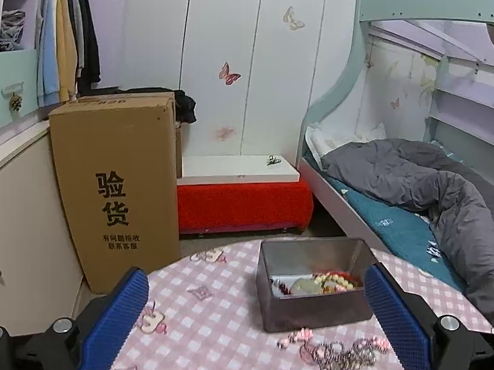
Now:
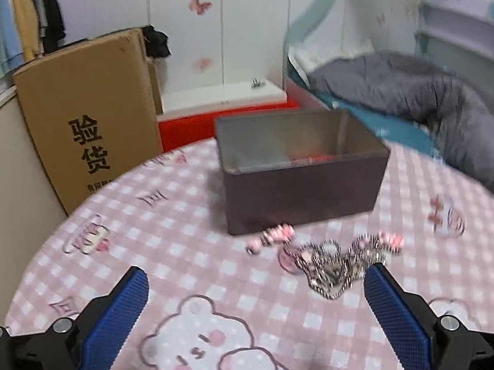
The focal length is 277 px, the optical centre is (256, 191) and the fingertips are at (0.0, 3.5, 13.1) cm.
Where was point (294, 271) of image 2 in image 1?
[311, 362]
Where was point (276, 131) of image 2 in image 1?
[305, 251]
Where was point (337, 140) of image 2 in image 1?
[350, 260]
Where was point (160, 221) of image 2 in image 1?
[208, 315]
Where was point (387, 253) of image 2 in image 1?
[377, 352]
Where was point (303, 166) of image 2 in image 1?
[324, 294]
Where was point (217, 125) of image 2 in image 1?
[264, 245]
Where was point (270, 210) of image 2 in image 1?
[296, 317]
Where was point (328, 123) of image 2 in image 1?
[345, 247]
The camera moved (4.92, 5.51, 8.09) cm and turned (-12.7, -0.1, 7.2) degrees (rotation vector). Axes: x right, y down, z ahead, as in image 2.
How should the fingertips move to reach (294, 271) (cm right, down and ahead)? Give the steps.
Match in image 1: (311, 362)
Lens distortion: too large to triangulate
Depth: about 20.8 cm
Right of the camera: about 2.9 cm
Down from the camera: about 6.2 cm
From the fingertips = (right, down, depth) - fingertips = (2.9, 6.2, 20.8) - (0.0, 3.5, 13.1) = (2.9, 2.7, 7.7) cm
Would the fingertips close on that exact spot? no
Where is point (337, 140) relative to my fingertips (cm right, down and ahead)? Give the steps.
Match in image 1: (350, 260)
Lens distortion: too large to triangulate
Depth: about 30.2 cm
Right of the camera: about 9.2 cm
Down from the camera: about -5.8 cm
From the fingertips = (right, down, depth) - fingertips = (9.2, -5.8, 30.2) - (0.0, 3.5, 13.1) = (9.2, -9.3, 17.1) cm
Would the fingertips close on that exact spot? no
